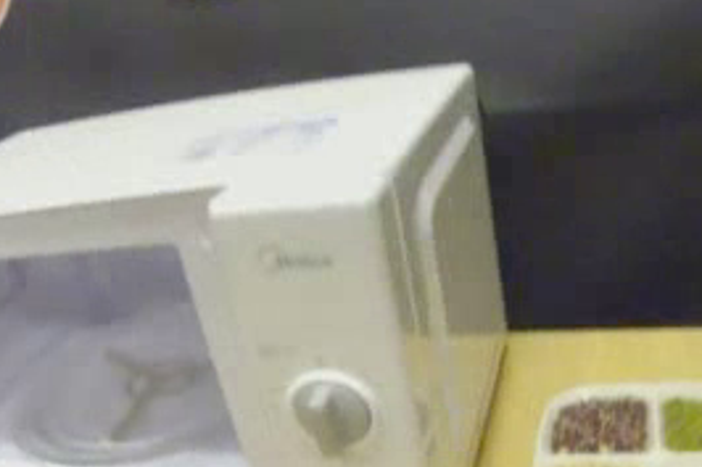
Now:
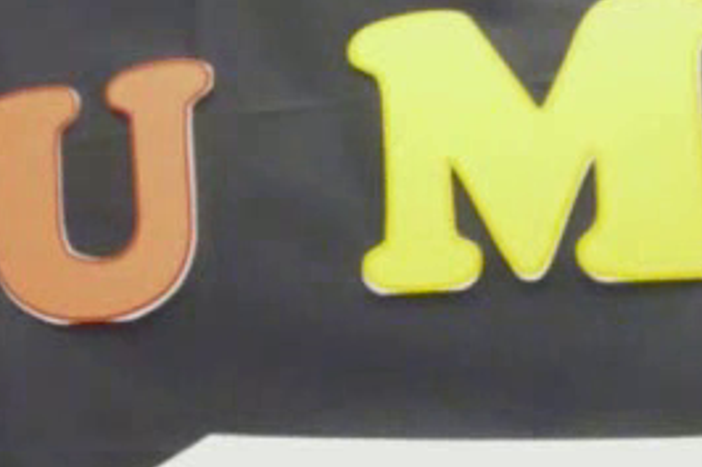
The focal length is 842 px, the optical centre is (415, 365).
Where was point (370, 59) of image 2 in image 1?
out of view
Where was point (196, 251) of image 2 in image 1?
out of view
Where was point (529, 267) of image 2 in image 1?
out of view
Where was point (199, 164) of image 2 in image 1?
out of view
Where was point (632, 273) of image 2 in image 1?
out of view
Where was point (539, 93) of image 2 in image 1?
out of view
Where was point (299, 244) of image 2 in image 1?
out of view
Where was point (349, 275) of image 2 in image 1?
out of view
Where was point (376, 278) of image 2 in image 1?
out of view
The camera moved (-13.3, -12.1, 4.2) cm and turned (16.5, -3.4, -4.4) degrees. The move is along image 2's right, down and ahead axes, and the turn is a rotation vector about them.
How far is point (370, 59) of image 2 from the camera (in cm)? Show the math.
In image 1: out of view, so can't triangulate
Depth ≈ 77.7 cm
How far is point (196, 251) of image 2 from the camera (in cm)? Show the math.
In image 1: out of view, so can't triangulate
Depth ≈ 86.5 cm
